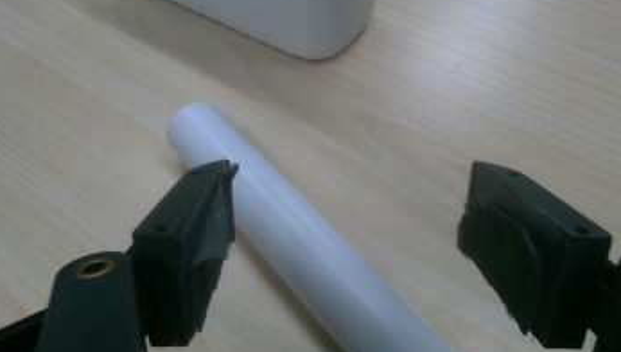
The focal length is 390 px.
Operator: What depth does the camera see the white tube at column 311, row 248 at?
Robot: 13.1cm.
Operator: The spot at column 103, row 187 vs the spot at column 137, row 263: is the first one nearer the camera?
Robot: No.
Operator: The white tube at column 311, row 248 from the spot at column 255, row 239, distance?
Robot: 2.3cm.
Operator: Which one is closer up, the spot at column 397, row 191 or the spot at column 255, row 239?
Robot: The spot at column 255, row 239.
